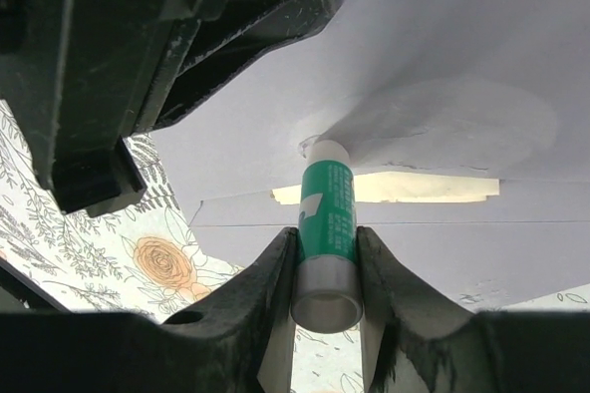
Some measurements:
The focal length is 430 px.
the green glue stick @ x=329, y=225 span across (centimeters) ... 1.7
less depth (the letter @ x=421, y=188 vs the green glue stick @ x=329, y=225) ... green glue stick
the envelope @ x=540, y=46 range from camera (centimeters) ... 14.0
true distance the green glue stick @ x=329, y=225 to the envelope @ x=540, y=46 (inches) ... 3.6
